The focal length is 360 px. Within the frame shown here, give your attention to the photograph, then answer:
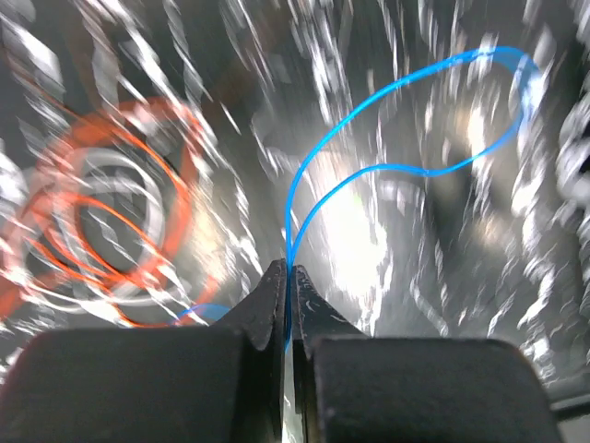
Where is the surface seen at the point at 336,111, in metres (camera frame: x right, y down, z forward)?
(0.029, -0.081, 0.257)

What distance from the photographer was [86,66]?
0.242 m

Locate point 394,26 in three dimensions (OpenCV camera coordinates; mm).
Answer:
(67, -137, 246)

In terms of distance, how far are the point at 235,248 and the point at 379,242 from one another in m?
0.112

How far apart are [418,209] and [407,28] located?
0.129 m

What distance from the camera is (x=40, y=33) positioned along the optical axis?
0.236 meters

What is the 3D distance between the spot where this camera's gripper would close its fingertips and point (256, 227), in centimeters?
12.9

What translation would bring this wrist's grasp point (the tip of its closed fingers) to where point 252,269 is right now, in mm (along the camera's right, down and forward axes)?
(-33, 15, 133)

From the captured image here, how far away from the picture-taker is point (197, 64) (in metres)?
0.245

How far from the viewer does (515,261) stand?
29.2 centimetres

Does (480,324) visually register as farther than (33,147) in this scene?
Yes

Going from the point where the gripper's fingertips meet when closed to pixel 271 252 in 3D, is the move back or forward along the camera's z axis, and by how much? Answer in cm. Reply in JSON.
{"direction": "forward", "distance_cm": 13.0}

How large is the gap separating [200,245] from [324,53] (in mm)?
165

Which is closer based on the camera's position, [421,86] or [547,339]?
[421,86]

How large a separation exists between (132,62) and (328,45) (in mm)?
135

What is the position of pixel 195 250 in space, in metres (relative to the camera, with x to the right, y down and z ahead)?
(-0.077, 0.020, 0.276)

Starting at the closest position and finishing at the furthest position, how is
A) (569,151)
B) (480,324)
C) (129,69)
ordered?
(129,69), (569,151), (480,324)

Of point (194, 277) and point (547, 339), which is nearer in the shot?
point (194, 277)

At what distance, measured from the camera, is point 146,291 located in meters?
0.282

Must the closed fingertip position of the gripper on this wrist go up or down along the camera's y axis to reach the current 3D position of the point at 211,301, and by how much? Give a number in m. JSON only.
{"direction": "down", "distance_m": 0.042}

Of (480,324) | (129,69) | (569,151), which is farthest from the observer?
(480,324)

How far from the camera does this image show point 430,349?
34mm

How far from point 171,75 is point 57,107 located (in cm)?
8.3

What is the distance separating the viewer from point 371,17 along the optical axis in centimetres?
24.4

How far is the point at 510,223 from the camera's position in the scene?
0.283m

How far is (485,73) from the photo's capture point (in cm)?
25.6

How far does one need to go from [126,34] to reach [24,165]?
4.68 inches
